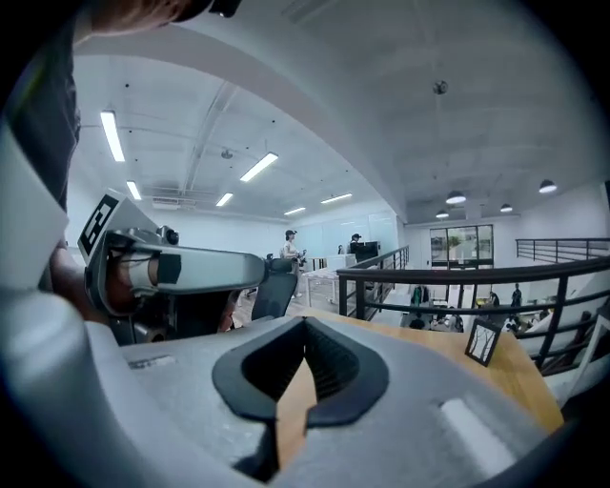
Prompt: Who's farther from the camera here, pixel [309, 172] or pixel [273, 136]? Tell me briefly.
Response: Pixel [309, 172] is more distant.

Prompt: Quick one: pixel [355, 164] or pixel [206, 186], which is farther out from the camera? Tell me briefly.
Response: Looks like pixel [206, 186].

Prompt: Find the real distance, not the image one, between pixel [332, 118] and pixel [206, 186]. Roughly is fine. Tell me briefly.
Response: 4.9 metres or so.

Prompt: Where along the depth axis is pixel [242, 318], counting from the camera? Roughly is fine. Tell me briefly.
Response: 2.4 metres from the camera.

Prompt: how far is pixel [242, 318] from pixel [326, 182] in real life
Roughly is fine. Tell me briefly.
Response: 4.8 metres

